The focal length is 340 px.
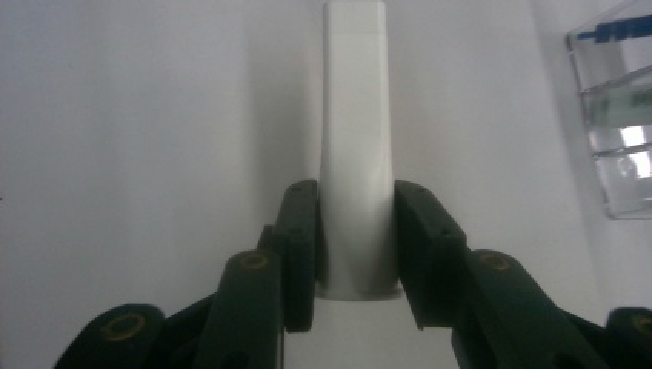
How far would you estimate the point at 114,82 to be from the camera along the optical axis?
0.12 metres

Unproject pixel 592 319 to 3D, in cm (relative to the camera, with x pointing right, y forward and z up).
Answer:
(15.5, 19.3, -7.8)

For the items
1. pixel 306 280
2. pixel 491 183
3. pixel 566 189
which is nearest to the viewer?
pixel 306 280

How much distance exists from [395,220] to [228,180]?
7.6cm

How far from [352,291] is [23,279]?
0.351 feet

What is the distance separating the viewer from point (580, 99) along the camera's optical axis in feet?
0.71

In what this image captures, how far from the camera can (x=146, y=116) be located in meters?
0.12

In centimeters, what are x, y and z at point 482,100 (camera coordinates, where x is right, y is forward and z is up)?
(8.8, 18.6, 4.7)

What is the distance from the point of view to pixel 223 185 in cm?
13.1

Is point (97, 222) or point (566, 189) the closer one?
point (97, 222)

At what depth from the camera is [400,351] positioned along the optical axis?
0.15 m

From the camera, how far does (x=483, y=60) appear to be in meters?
0.19

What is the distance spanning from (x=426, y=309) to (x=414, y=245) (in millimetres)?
13

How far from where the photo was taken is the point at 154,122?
12.6cm

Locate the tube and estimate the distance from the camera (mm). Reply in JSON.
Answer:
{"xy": [354, 154], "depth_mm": 79}

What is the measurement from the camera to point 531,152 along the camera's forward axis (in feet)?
0.64

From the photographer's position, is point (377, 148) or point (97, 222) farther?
point (97, 222)
